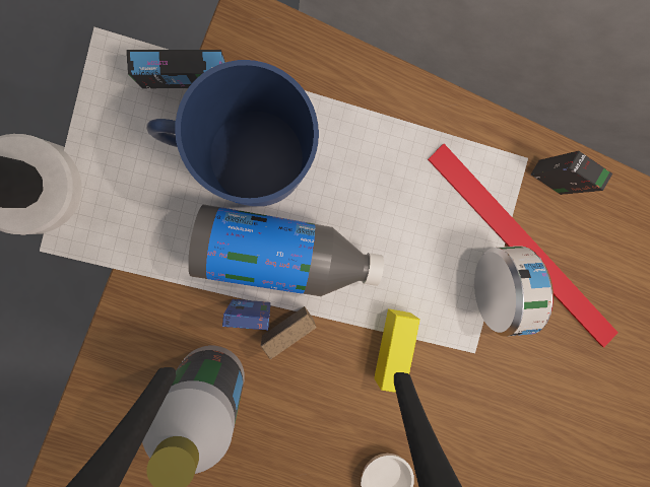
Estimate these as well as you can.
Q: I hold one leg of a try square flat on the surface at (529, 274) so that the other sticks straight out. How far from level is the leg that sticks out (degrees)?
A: 61 degrees.
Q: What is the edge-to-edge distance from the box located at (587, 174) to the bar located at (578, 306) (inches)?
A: 1.9 inches.
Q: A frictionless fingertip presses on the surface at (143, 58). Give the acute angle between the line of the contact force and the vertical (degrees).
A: 0 degrees.
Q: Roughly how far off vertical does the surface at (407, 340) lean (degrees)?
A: 90 degrees.
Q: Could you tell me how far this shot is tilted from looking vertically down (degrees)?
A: 7 degrees.
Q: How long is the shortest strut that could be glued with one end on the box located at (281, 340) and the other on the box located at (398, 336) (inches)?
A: 3.0 inches.
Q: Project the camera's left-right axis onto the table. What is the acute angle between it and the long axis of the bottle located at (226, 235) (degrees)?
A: 10 degrees.
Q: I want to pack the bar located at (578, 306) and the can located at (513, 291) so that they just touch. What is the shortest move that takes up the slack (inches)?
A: 0.6 inches.
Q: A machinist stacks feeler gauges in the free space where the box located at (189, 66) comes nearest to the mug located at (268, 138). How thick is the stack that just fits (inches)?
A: 0.9 inches.
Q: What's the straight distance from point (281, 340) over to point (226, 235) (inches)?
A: 4.4 inches.
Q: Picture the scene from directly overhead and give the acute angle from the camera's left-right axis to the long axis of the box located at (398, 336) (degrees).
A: 79 degrees.
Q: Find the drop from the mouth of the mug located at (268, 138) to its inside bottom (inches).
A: 4.5 inches.
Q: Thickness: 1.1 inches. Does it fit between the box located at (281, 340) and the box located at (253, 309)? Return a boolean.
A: False
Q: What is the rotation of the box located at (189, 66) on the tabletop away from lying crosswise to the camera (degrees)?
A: 3 degrees.
